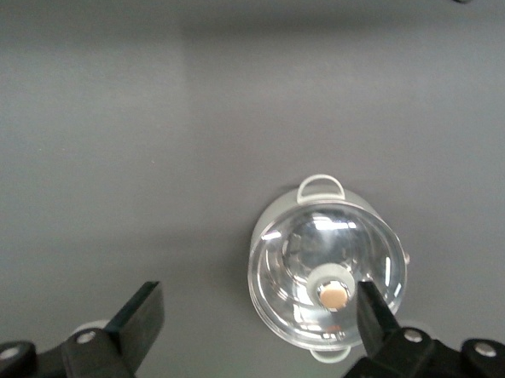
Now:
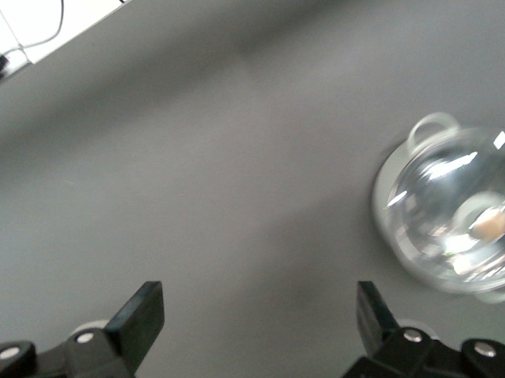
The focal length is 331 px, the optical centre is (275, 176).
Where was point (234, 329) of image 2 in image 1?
[68, 305]
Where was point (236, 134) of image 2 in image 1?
[147, 113]
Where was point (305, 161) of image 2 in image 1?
[205, 167]
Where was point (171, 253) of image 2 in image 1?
[30, 205]
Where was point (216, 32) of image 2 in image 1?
[166, 3]
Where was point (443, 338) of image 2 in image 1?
[269, 376]
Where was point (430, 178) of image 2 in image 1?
[312, 228]
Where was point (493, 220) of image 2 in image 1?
[334, 291]
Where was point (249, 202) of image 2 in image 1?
[134, 184]
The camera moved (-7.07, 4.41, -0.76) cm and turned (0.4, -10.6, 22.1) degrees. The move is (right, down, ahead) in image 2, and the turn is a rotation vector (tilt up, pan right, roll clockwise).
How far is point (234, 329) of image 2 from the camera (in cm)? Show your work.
Match in image 1: (68, 305)
Lens distortion: small
Corrected for the turn = (68, 305) rotated by (-0.4, 10.6, -22.1) degrees = (200, 350)
Parallax in x = 200 − 234 = -34 px
Pixels from centre = 200 − 275 = -75 px
Depth = (focal length × move right − pixels from centre × move ahead) ÷ parallax = (331 × (-7.07) − (-75) × (-0.76)) ÷ (-34) = (-2340.17 − 57) ÷ (-34) = -2397.17 ÷ (-34) = 70.5 cm
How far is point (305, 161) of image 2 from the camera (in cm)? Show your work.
Match in image 1: (205, 167)
Lens distortion: small
Corrected for the turn = (205, 167) rotated by (-0.4, 10.6, -22.1) degrees = (268, 184)
Parallax in x = 268 − 305 = -37 px
Pixels from centre = 268 − 275 = -7 px
Depth = (focal length × move right − pixels from centre × move ahead) ÷ parallax = (331 × (-7.07) − (-7) × (-0.76)) ÷ (-37) = (-2340.17 − 5.32) ÷ (-37) = -2345.49 ÷ (-37) = 63.4 cm
